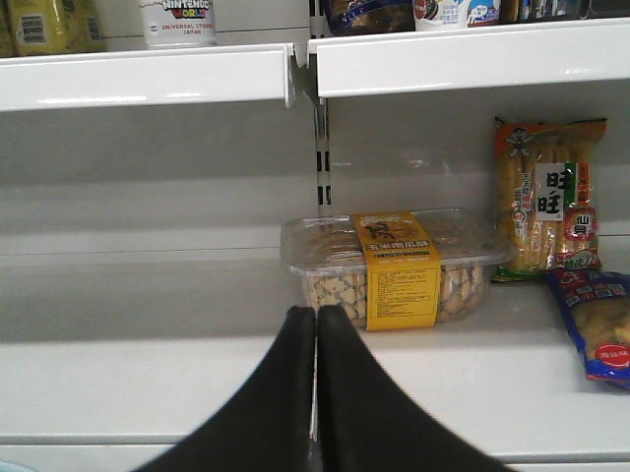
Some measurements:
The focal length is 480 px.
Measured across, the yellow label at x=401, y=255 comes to 7.1 cm.
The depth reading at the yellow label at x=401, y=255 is 48.5 cm.
